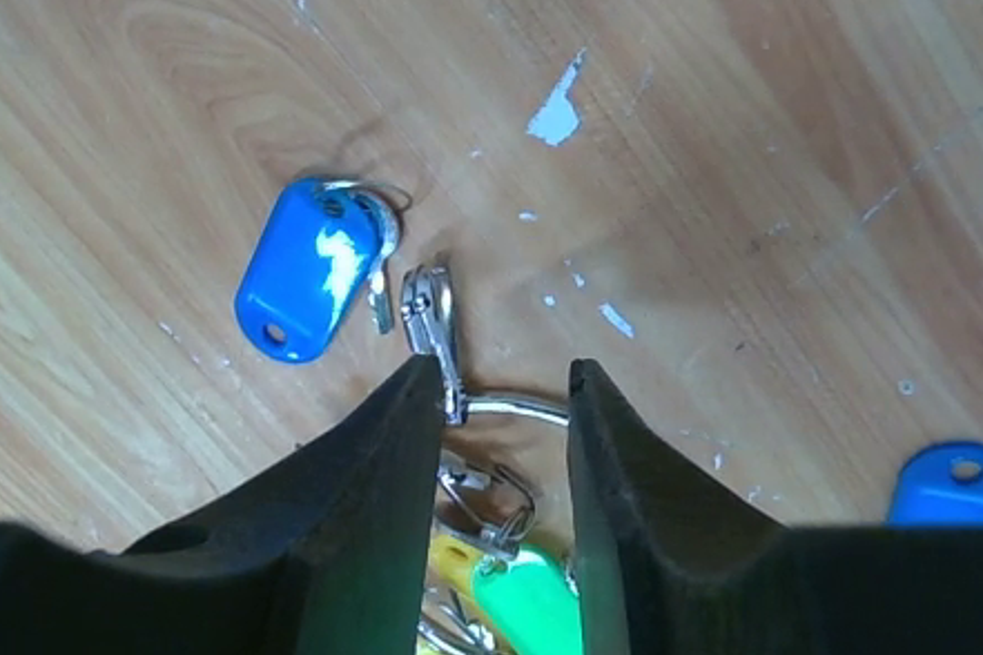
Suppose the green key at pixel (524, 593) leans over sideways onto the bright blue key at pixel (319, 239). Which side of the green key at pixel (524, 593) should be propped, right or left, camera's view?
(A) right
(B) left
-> (B) left
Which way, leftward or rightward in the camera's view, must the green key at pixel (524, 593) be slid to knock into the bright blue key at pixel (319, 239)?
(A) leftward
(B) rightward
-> (A) leftward
